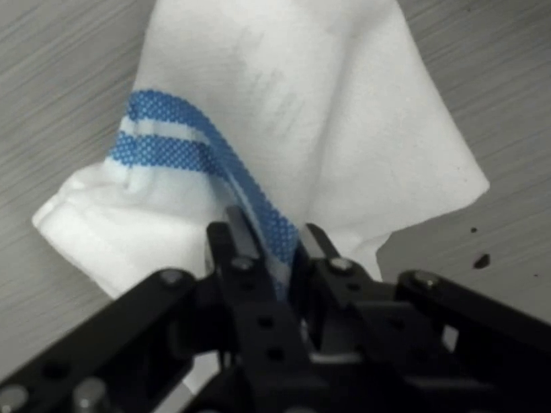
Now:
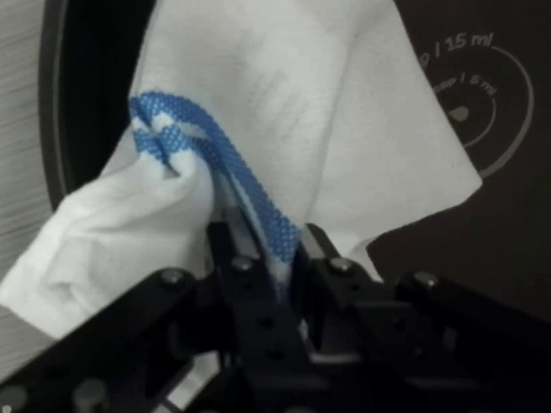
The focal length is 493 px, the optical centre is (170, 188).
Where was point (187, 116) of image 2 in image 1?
moved
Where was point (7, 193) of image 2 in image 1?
out of view
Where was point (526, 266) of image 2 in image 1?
out of view
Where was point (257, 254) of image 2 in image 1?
on the gripper
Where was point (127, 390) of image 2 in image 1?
on the gripper
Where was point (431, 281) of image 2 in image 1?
on the gripper
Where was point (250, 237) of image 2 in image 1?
on the gripper
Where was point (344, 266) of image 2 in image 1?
on the gripper
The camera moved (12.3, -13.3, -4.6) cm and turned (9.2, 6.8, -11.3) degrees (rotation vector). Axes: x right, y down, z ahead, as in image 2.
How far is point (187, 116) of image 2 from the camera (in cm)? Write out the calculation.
In image 1: it moved, so can't triangulate
Depth ≈ 15.9 cm
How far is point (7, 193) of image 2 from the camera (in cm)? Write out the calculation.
In image 1: out of view, so can't triangulate
Depth ≈ 22.0 cm
